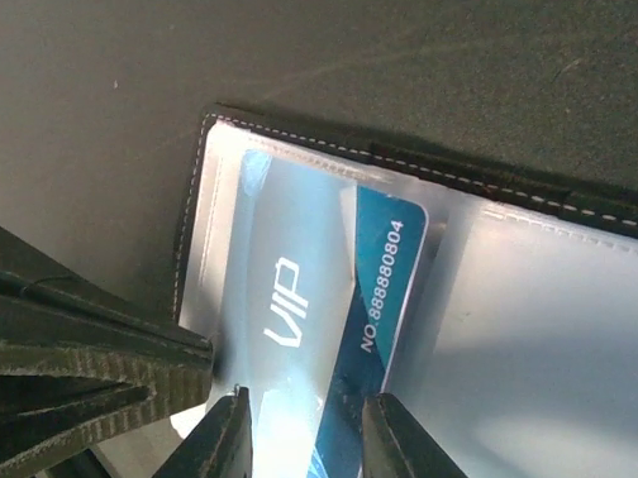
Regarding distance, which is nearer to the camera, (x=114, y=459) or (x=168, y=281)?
(x=168, y=281)

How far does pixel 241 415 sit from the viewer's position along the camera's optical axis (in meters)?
0.086

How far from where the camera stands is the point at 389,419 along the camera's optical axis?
0.081 meters

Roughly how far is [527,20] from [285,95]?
0.059 m

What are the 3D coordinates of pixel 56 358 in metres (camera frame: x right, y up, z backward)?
(-0.060, -0.027, -0.109)

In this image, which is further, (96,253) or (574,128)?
(96,253)

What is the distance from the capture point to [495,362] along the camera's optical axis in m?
0.094

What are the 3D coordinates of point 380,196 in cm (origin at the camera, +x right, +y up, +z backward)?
(1.3, 0.9, -10.6)

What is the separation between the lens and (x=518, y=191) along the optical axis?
9.8 centimetres

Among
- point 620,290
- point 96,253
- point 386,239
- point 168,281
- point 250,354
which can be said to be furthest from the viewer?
point 96,253

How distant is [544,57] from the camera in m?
0.095

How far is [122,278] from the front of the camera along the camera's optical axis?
0.588 feet

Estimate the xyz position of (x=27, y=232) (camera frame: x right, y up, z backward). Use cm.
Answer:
(-13.6, 0.3, -22.3)

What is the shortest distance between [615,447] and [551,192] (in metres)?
0.045

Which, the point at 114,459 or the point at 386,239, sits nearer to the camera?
the point at 386,239

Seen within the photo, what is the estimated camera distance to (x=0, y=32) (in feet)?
0.747

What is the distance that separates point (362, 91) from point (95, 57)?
0.388ft

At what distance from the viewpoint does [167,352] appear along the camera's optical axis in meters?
0.123

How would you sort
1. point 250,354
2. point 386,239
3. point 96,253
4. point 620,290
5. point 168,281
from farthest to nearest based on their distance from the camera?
point 96,253 > point 168,281 > point 250,354 > point 386,239 > point 620,290

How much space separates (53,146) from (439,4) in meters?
0.169

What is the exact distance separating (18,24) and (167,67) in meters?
0.113

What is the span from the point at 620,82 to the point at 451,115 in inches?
1.19

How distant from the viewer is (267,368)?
0.124m
